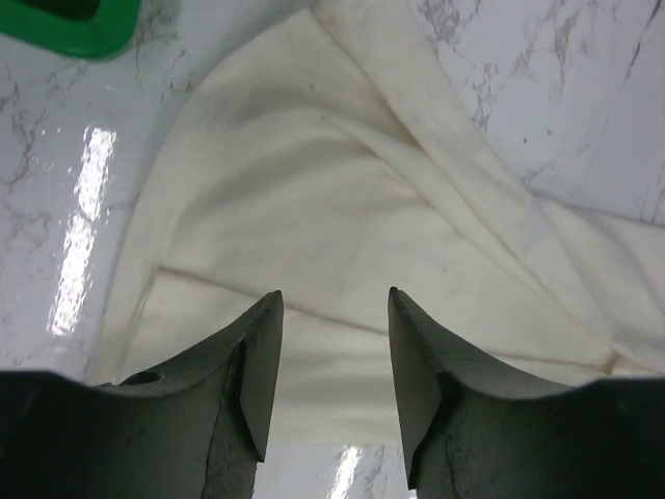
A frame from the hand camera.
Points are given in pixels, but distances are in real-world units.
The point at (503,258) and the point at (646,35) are 19.7 centimetres apart.
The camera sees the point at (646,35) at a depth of 30.2 centimetres.
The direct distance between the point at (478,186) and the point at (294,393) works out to 19.0 centimetres.
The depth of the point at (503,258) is 30.8 centimetres.
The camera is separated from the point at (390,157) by 25.5 centimetres.
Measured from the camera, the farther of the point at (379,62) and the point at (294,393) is the point at (294,393).
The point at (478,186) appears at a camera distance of 28.2 centimetres.
